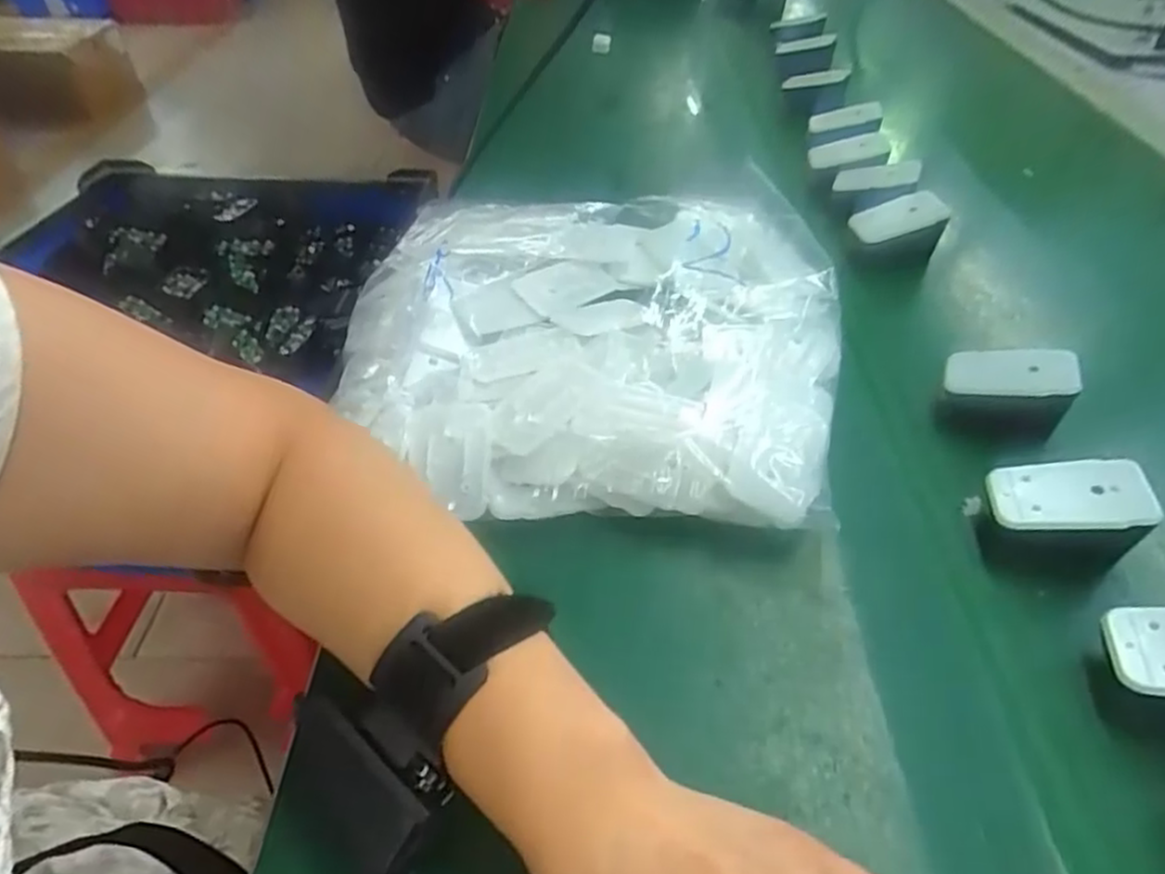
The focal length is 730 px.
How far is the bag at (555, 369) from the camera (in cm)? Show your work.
Edges: (342, 349), (839, 349)
Actual span: about 31.8 cm
Span in pixels = 839 - 342 = 497 px
Distance from the camera = focal length * actual span / span in pixels = 730 * 31.8 / 497 = 46.7 cm
